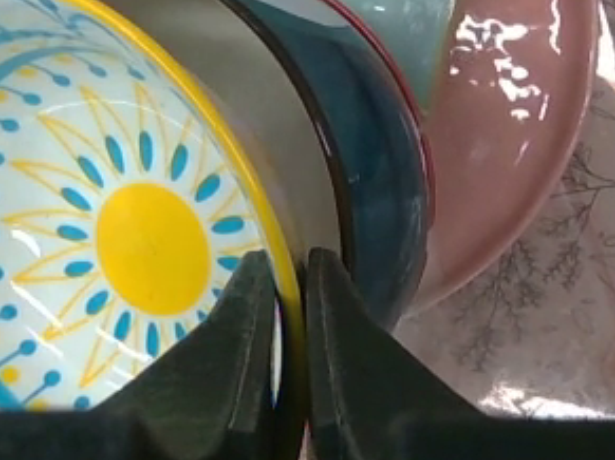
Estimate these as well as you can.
Prompt: Where along the depth axis is the point at <556, 315>, counting from the camera?
(A) 28.2 cm (B) 58.8 cm
Response: (A) 28.2 cm

Prompt: what is distance of the point at <72, 125> to the camera
(A) 29.6 cm (B) 10.9 cm (C) 17.9 cm
Response: (C) 17.9 cm

Prompt: The point at <368, 70> vs the point at <529, 96>, which is nearer the lens?
(A) the point at <529, 96> (B) the point at <368, 70>
Response: (B) the point at <368, 70>

Prompt: is the camera less than 9 cm away from the point at <117, 180>
(A) Yes (B) No
Response: (B) No

Prompt: What's farther from the viewpoint: the point at <125, 131> or the point at <415, 11>?
(A) the point at <125, 131> (B) the point at <415, 11>
Response: (B) the point at <415, 11>

Prompt: Between the point at <556, 315> and the point at <72, 125>, how far is it?
(A) 17.7 cm (B) 28.4 cm (C) 11.0 cm
Response: (A) 17.7 cm

Prompt: need distance the point at <117, 180> to the point at <529, 96>
(A) 8.9 cm (B) 14.1 cm
Response: (B) 14.1 cm

